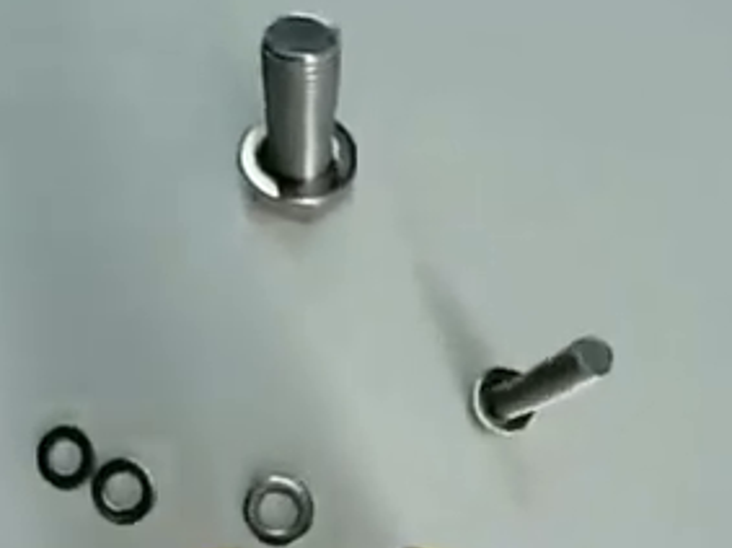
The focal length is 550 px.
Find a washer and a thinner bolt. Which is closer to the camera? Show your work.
Washer: pixel (278, 513), depth ≈ 14.6 cm
Thinner bolt: pixel (547, 383), depth ≈ 11.7 cm
Depths: 11.7 < 14.6
Closer to the camera: thinner bolt
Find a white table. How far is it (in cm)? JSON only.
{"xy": [673, 109], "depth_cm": 19.7}
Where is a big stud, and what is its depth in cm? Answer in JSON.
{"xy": [298, 109], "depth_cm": 13.1}
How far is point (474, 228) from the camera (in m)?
0.174
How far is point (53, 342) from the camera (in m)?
0.161
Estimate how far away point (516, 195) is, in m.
0.179
